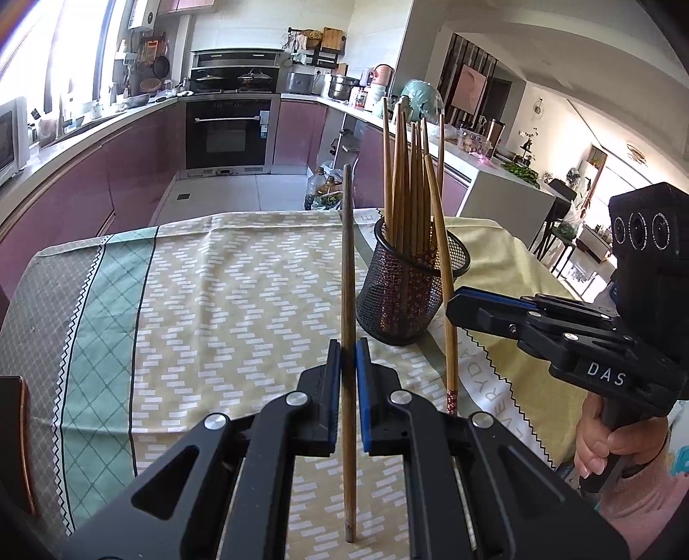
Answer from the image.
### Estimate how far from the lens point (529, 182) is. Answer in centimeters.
approx. 85.4 centimeters

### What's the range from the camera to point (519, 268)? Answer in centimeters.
approx. 42.7 centimeters

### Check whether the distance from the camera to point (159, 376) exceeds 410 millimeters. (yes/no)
no

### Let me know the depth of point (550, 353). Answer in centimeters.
approx. 8.7 centimeters

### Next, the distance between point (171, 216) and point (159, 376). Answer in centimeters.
approx. 181.8 centimeters

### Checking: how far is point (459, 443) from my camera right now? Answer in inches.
approx. 2.5 inches

